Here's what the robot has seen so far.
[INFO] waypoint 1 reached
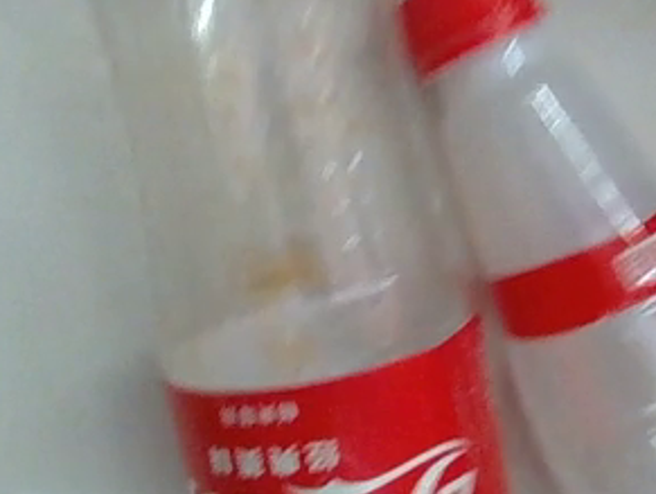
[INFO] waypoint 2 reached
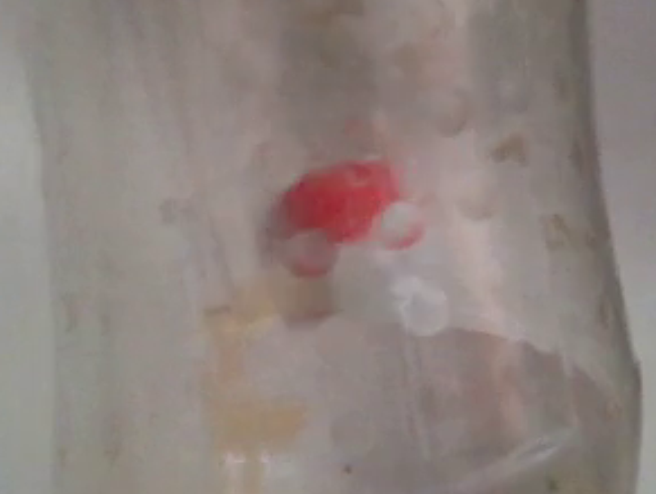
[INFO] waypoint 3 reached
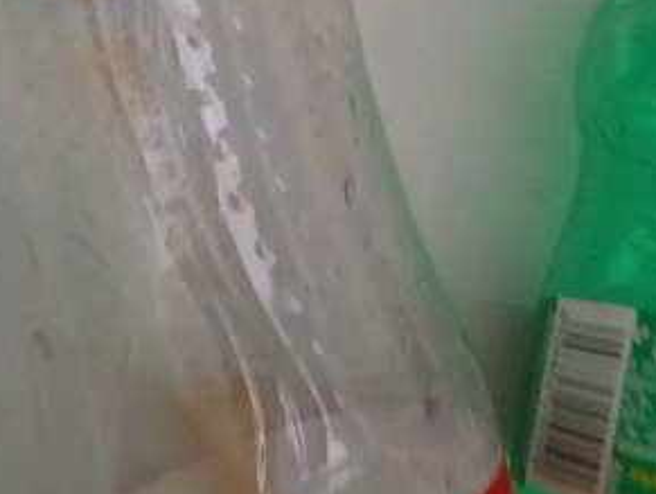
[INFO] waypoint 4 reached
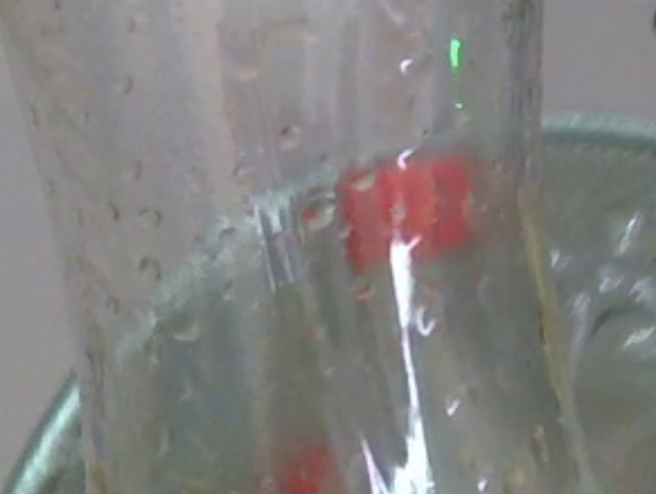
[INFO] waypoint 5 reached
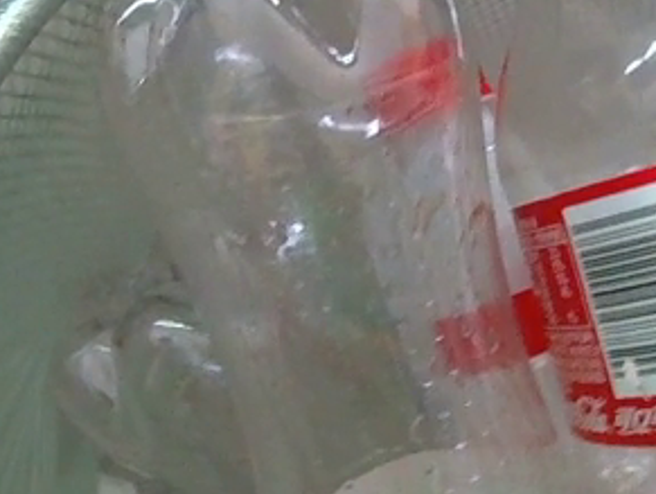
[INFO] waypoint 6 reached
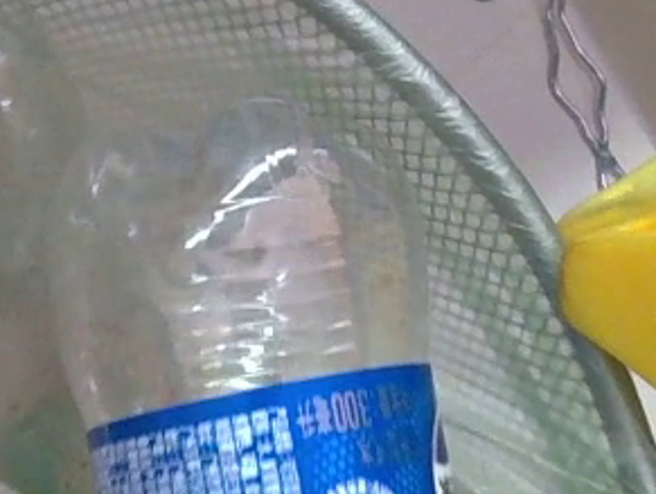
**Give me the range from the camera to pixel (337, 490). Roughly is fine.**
around 13cm

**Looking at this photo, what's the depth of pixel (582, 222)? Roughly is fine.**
around 15cm

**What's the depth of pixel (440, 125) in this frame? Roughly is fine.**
around 15cm

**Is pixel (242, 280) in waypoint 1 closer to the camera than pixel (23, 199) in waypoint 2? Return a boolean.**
true

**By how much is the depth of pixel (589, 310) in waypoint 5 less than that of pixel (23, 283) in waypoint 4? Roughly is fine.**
30cm

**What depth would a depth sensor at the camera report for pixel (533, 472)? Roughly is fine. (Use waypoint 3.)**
around 14cm

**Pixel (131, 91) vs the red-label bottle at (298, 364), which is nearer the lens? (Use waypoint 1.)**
the red-label bottle at (298, 364)

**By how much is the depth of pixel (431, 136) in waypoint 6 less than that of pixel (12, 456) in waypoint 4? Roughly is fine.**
26cm

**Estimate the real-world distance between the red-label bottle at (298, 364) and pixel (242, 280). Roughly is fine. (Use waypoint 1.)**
around 2cm

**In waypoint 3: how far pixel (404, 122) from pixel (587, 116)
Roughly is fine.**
around 3cm

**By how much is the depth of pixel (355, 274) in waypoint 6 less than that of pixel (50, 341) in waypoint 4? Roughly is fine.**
30cm

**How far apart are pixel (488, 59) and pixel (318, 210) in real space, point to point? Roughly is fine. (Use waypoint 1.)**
around 5cm

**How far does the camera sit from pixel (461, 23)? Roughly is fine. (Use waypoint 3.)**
around 17cm

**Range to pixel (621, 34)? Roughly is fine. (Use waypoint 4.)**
around 64cm

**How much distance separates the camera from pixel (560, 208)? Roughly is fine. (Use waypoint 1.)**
around 18cm

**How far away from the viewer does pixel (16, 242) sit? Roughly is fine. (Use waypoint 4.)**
around 47cm

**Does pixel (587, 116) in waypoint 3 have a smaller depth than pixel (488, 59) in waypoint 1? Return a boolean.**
true

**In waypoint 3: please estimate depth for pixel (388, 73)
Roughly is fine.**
around 16cm

